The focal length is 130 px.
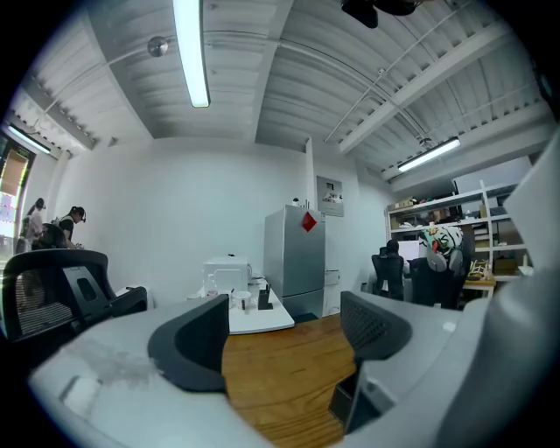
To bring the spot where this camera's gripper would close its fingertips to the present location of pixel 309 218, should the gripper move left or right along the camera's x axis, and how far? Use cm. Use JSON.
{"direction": "right", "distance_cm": 23.2}

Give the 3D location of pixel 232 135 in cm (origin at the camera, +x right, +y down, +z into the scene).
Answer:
(-78.5, -138.3, 166.5)

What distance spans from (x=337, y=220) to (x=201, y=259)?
6.128 ft

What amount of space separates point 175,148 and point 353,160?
293.3 cm

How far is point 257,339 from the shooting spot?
0.462 metres

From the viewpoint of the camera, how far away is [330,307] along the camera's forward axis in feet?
5.373

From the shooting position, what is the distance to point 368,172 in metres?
2.504

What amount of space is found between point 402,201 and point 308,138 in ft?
7.038

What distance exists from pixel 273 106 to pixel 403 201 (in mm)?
2760

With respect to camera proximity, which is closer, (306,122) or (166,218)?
(166,218)

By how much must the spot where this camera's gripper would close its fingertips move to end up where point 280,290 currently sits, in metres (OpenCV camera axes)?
(-0.047, 0.517, 1.004)

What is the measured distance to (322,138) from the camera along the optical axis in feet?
6.245

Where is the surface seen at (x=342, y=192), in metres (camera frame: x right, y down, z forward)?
(0.894, -0.548, 1.914)

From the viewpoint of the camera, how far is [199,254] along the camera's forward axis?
142.6 cm

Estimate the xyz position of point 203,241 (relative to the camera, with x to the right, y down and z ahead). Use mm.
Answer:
(-989, 167, 1454)

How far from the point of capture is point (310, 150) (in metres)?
1.889

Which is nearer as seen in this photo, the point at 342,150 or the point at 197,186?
the point at 197,186

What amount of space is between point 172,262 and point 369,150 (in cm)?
356.9

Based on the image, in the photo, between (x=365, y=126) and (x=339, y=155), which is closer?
(x=365, y=126)

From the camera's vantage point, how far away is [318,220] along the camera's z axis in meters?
1.341

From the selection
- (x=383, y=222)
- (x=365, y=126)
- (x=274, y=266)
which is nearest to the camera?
(x=274, y=266)

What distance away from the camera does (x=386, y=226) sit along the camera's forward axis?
8.093 feet

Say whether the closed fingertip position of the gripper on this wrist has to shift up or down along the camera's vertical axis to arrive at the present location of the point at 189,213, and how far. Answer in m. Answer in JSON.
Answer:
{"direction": "up", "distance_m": 0.220}

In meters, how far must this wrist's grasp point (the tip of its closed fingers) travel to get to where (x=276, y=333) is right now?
0.591

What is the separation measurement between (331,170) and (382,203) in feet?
5.404

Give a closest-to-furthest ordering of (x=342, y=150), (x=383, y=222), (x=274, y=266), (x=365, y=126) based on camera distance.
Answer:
(x=274, y=266) → (x=365, y=126) → (x=342, y=150) → (x=383, y=222)

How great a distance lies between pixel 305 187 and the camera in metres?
1.953
